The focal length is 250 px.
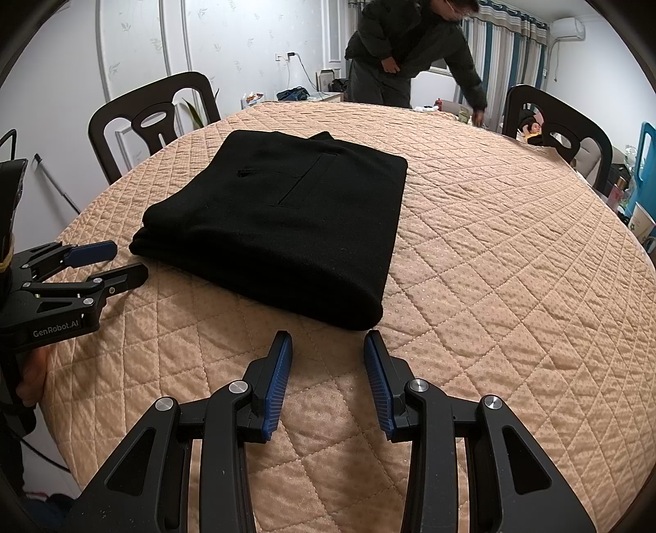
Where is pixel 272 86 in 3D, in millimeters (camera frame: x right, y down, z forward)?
(-506, -1798, 1873)

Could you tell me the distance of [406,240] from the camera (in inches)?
7.02

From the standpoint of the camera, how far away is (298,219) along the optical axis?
14.9cm

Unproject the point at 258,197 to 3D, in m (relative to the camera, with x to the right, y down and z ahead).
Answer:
(-0.048, -0.056, 0.171)

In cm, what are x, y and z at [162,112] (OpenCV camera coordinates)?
(-49.8, -49.7, 53.0)

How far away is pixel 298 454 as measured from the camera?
90 mm

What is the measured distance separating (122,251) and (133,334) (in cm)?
11.0

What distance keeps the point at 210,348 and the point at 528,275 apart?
0.746 ft

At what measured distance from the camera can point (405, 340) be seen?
0.126m

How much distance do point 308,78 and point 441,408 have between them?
10.801ft

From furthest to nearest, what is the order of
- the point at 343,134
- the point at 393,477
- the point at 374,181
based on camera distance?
the point at 343,134, the point at 374,181, the point at 393,477

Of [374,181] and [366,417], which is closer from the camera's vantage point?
[366,417]

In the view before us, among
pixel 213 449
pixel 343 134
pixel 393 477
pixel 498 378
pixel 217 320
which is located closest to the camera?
pixel 213 449

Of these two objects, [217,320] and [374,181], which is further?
[374,181]

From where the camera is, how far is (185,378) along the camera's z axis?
4.42 inches

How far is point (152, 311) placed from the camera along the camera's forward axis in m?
0.141

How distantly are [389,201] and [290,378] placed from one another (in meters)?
0.136

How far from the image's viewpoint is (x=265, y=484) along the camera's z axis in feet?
0.260

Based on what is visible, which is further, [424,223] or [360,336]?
[424,223]

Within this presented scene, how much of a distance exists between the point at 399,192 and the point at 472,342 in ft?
0.419

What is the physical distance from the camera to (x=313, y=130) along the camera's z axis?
0.364 m

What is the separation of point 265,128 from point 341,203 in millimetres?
339

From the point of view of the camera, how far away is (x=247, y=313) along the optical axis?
140mm
